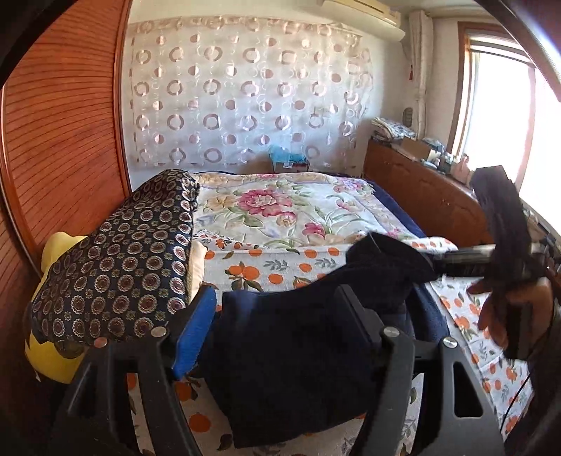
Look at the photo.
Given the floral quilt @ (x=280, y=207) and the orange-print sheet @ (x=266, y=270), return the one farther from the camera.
the floral quilt

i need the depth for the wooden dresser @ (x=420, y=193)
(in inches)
54.2in

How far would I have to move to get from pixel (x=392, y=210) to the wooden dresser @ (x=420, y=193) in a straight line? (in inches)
22.4in

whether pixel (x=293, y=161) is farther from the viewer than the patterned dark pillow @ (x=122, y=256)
yep

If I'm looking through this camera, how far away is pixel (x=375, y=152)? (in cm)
184.3cm

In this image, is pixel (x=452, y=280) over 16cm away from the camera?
yep

